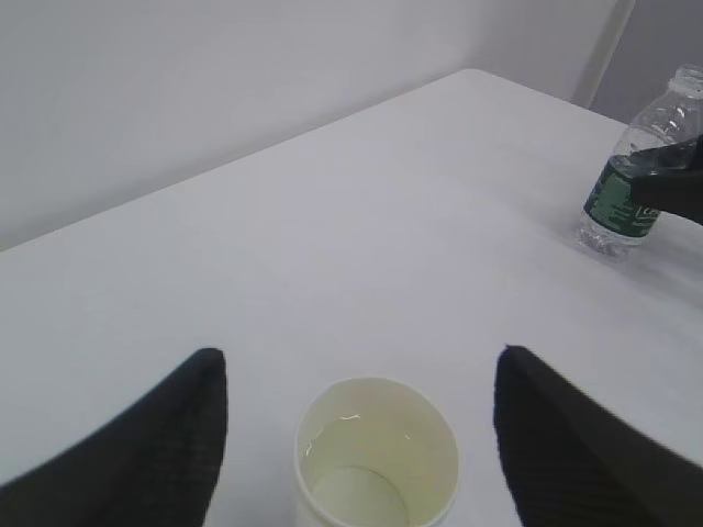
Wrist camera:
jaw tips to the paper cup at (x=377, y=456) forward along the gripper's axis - 12.4 cm
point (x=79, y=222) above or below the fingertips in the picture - above
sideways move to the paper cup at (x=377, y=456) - right 1.0 cm
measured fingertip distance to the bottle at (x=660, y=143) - 44.9 cm
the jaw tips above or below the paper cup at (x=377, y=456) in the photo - above
